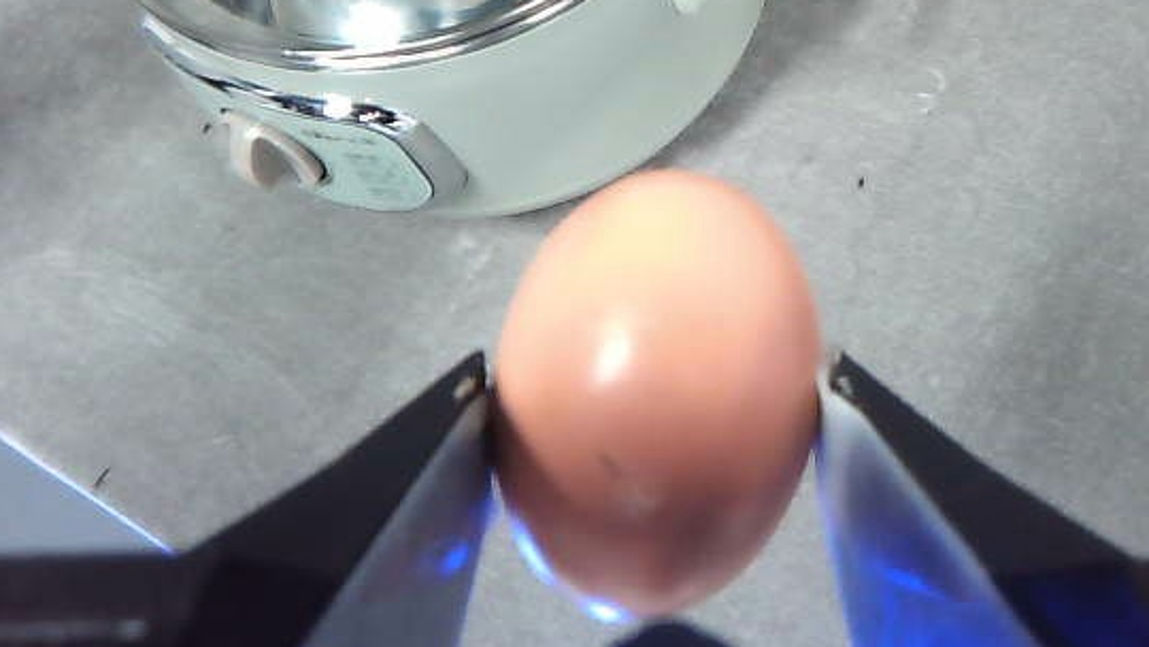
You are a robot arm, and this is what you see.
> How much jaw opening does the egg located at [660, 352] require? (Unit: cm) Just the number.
3.9
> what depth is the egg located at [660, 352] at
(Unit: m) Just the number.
0.106
